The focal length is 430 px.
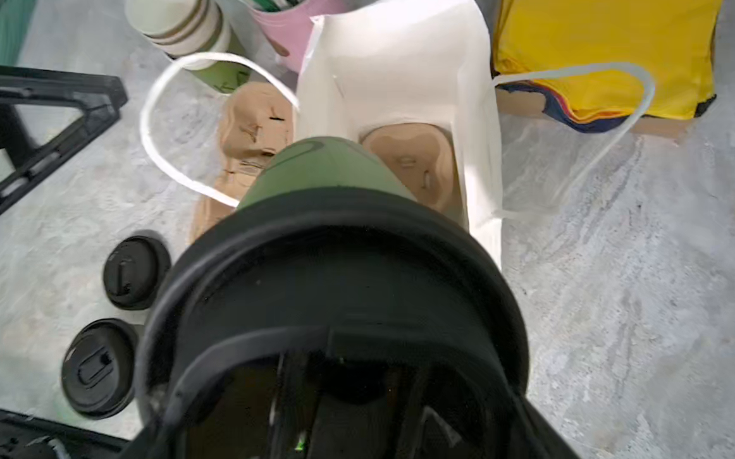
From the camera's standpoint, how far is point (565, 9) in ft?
1.574

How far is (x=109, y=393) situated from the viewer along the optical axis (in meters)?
0.417

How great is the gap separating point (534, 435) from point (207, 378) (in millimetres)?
57

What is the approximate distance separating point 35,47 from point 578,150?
0.843 m

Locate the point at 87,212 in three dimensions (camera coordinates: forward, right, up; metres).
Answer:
(0.595, -0.404, 0.025)

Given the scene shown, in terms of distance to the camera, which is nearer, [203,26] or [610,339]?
[203,26]

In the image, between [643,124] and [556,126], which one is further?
[556,126]

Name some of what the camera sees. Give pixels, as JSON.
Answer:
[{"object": "lid", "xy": [337, 272]}]

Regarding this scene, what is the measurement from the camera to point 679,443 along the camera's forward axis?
44.5 centimetres

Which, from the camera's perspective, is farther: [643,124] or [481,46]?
[643,124]

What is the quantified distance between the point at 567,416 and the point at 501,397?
1.451ft

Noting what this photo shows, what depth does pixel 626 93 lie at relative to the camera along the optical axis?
451mm

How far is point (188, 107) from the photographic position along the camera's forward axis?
0.593m

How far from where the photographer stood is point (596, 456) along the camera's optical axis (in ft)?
1.492

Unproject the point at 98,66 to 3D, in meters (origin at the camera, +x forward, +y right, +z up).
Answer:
(0.632, -0.428, 0.244)

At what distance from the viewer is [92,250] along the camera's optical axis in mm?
583

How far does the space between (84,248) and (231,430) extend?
2.056ft

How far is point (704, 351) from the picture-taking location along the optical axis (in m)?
0.452
